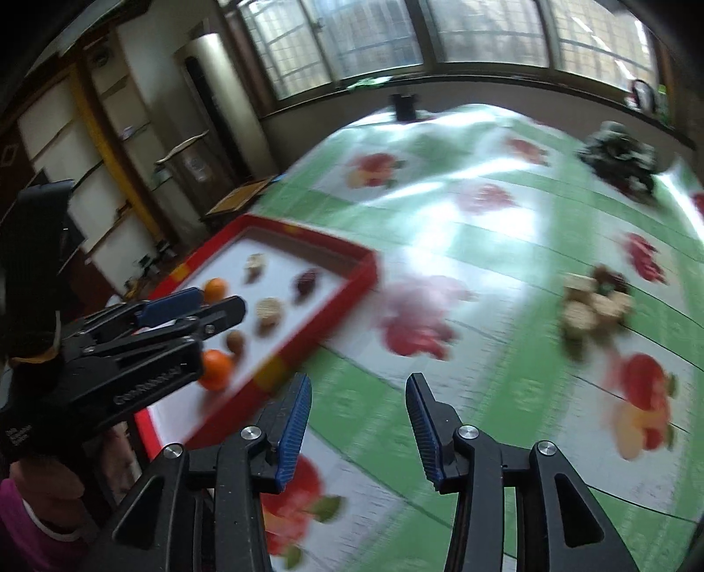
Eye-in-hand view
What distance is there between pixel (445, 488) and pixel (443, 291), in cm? 18.4
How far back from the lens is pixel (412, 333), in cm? 20.8
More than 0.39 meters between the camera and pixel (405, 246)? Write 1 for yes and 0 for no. 0
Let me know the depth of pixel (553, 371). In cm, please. 15.2
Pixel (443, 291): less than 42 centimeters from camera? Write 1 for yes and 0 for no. 1
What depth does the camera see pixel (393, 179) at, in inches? 14.6
